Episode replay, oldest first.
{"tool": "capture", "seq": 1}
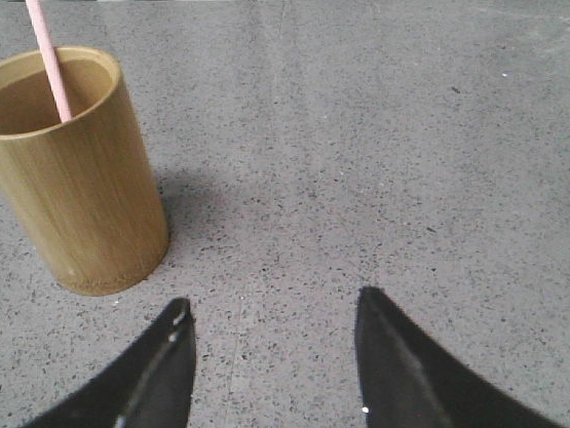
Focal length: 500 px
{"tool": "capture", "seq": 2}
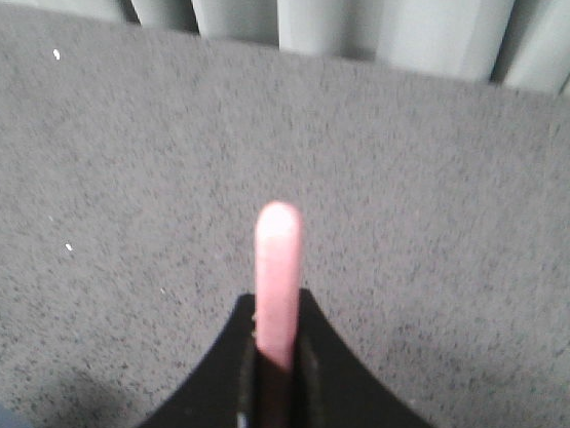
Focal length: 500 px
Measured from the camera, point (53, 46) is forty-eight centimetres away.
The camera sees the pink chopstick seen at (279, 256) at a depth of eight centimetres.
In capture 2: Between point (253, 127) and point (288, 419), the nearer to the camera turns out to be point (288, 419).
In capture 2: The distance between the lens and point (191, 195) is thirty-eight centimetres.
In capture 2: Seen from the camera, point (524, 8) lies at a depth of thirty-nine centimetres.
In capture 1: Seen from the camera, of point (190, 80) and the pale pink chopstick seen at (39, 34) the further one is point (190, 80).
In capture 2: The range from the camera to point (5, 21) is fifty-one centimetres.
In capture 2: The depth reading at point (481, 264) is thirty-four centimetres.
